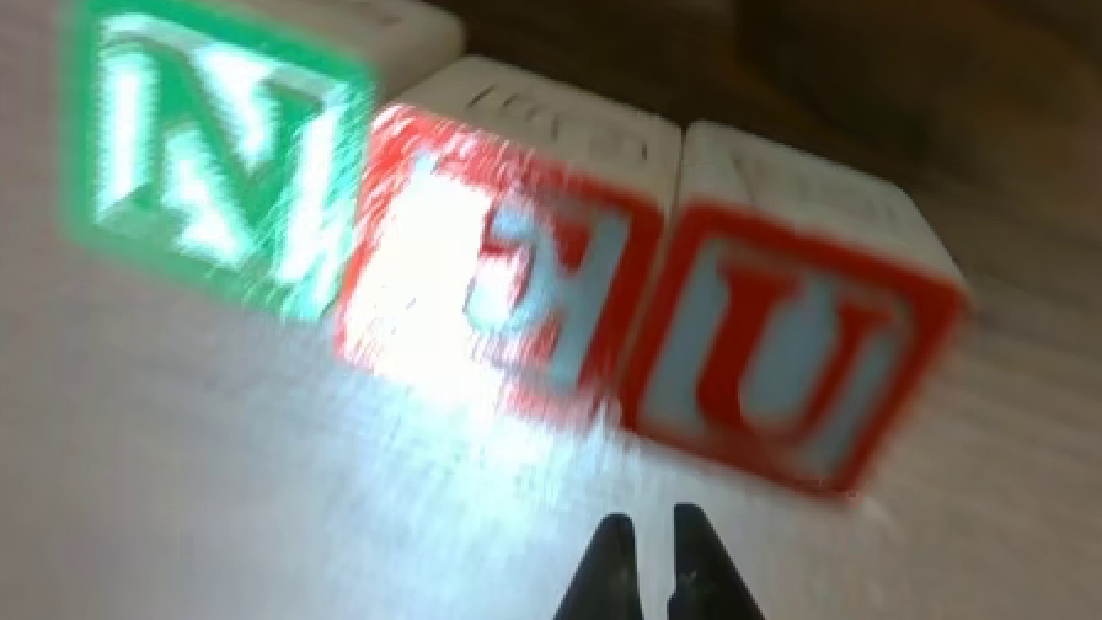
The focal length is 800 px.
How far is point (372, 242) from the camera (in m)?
0.080
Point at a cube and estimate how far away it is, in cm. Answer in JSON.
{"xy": [239, 52], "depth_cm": 7.3}
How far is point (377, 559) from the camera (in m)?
0.140
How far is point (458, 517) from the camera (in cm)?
13.4
